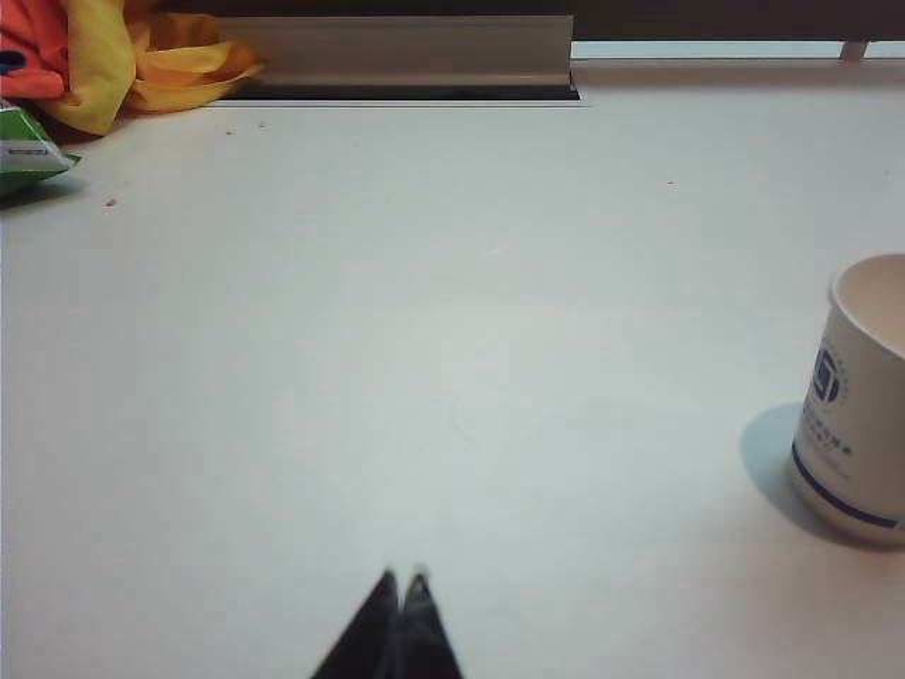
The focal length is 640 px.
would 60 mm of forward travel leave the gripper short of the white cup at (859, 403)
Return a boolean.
True
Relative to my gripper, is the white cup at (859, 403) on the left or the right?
Right
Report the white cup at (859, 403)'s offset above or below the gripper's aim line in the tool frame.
Down by 38 mm
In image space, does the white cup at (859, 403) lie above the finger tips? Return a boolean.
True
